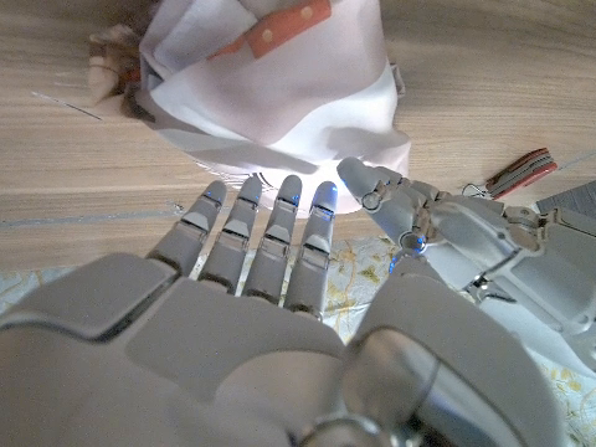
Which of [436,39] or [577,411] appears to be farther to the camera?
[577,411]

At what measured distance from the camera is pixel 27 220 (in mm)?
305

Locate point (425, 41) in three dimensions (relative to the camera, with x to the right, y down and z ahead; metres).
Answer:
(0.080, -0.106, 0.183)

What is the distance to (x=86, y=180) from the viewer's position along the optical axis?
254mm

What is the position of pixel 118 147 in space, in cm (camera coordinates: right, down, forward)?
(-14.7, -5.8, 22.0)

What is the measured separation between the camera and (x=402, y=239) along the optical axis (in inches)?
6.34

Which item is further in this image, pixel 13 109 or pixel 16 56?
pixel 13 109

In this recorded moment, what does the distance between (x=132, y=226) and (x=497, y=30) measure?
42.9cm

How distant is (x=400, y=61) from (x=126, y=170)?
0.244m

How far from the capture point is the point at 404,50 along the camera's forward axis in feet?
0.609

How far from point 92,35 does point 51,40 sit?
0.78 inches

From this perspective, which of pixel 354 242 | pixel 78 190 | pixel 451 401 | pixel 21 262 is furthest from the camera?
pixel 354 242

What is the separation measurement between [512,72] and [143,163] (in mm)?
313

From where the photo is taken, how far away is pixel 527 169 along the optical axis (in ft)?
1.336

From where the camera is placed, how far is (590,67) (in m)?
0.242

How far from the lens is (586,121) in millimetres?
339

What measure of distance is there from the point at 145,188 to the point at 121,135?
0.090 meters

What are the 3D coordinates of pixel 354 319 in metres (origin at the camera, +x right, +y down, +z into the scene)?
(0.126, 0.202, 0.627)

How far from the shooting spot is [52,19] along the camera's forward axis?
4.91 inches

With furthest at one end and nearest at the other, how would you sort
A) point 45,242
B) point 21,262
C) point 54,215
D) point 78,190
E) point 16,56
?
point 21,262
point 45,242
point 54,215
point 78,190
point 16,56

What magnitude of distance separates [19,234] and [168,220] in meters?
0.181

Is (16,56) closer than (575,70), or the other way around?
(16,56)

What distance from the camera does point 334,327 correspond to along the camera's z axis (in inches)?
24.36
